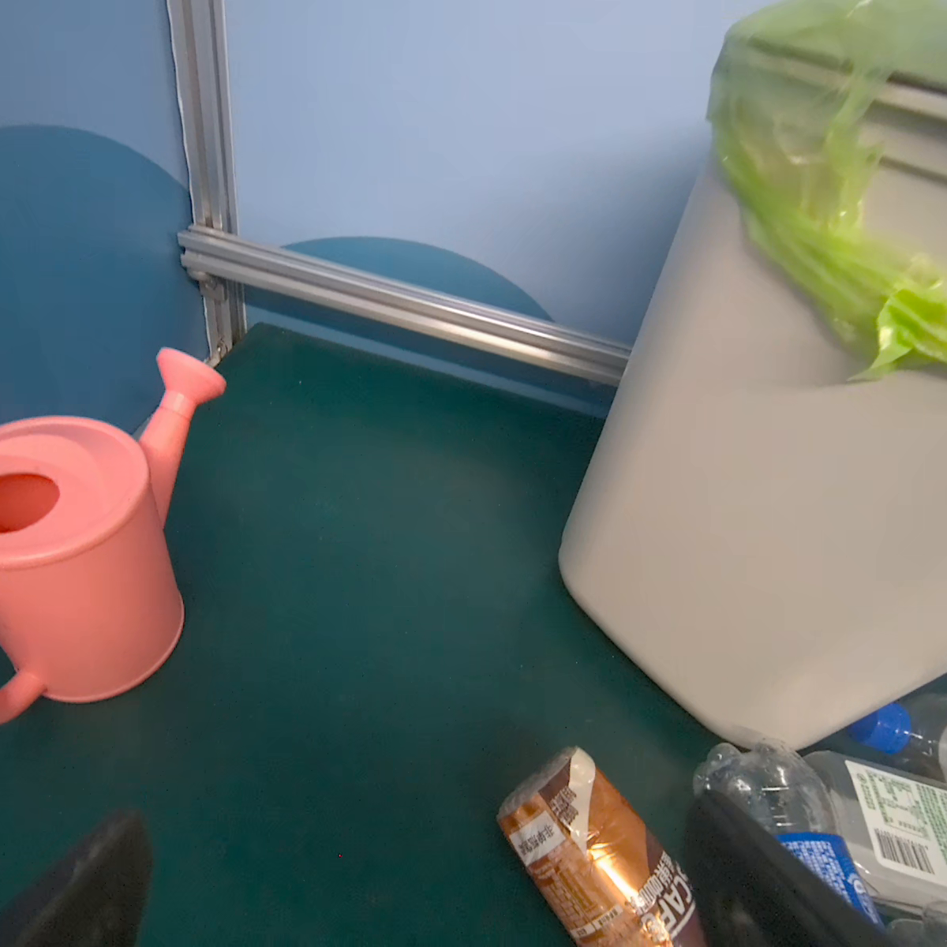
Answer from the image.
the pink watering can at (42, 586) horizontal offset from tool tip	left by 0.156 meters
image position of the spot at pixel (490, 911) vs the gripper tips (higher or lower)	lower
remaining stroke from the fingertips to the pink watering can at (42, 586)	0.135 meters
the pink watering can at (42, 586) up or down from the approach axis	down
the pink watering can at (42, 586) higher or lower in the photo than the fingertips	higher
